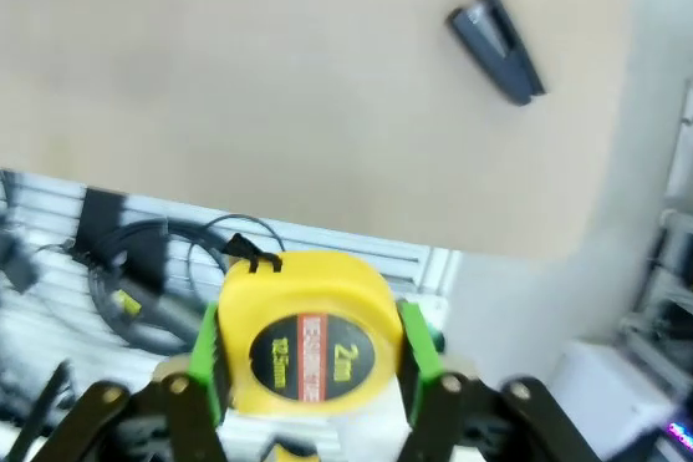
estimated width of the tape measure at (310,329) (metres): 0.050
